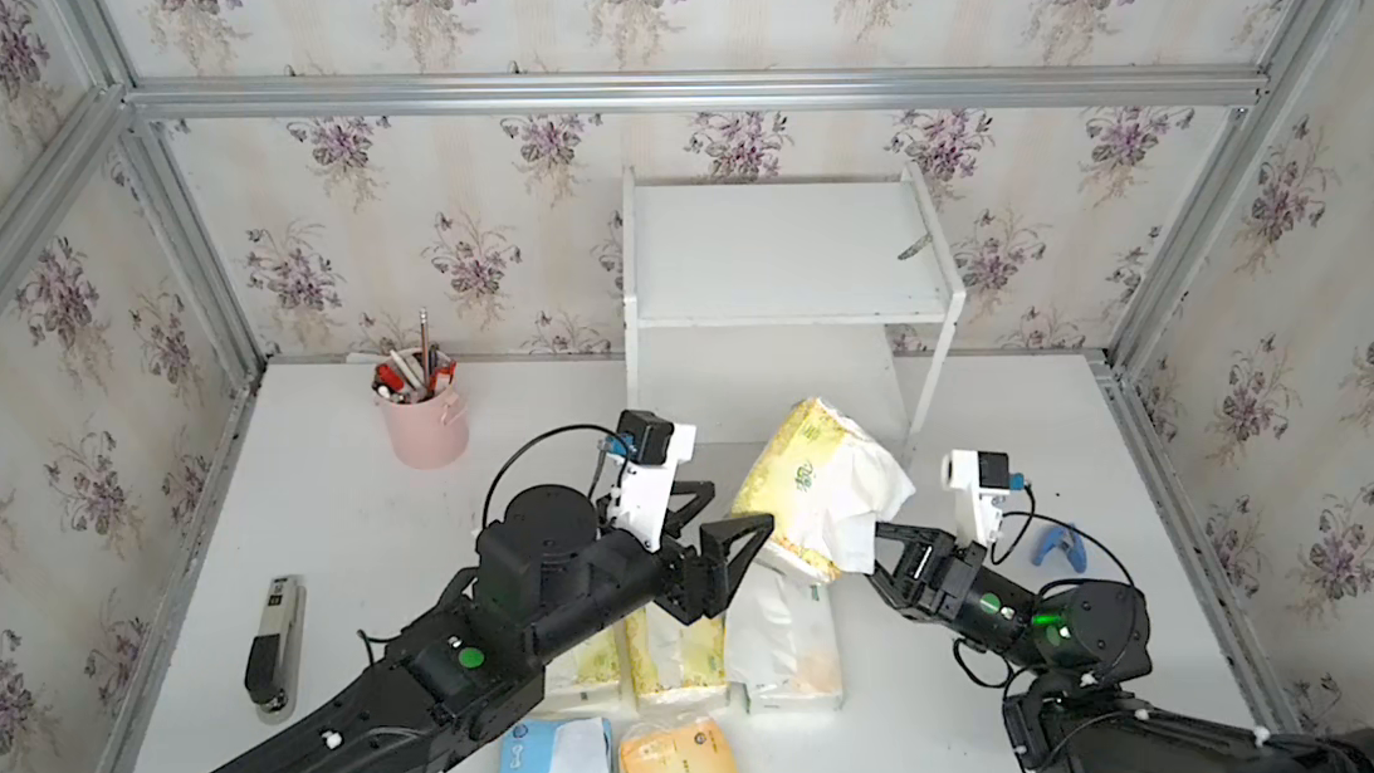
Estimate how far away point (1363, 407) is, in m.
0.883
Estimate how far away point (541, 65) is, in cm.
97.0
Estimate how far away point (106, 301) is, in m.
0.959
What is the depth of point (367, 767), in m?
0.493
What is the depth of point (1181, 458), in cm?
117.4
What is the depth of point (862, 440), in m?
0.733
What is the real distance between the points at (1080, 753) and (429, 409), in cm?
73.0
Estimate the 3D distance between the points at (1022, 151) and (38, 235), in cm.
99.9
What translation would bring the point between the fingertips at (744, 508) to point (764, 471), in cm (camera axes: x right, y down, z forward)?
1.5, -2.8, -0.4
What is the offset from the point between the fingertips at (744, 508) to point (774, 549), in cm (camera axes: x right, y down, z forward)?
2.3, 3.1, -0.6
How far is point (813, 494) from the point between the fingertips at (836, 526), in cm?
5.0
